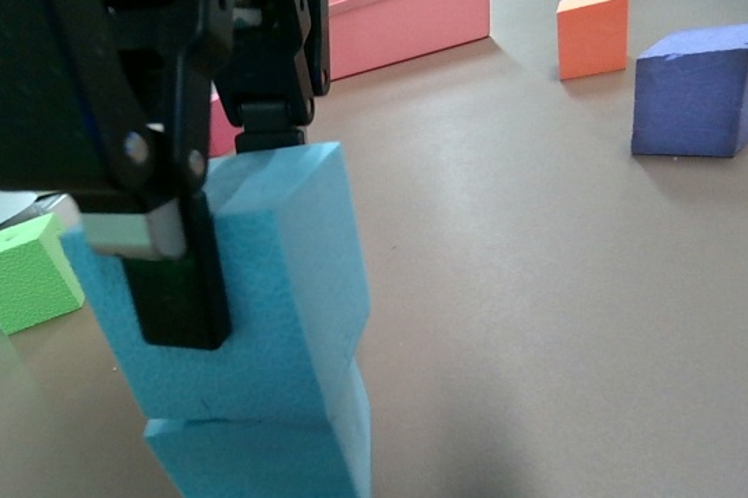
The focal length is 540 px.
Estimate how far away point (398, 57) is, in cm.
81.7
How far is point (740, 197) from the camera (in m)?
0.287
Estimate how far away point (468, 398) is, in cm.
22.4
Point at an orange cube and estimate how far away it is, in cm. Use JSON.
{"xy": [591, 21], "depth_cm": 49.7}
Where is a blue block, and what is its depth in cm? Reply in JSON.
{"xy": [700, 106], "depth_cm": 31.8}
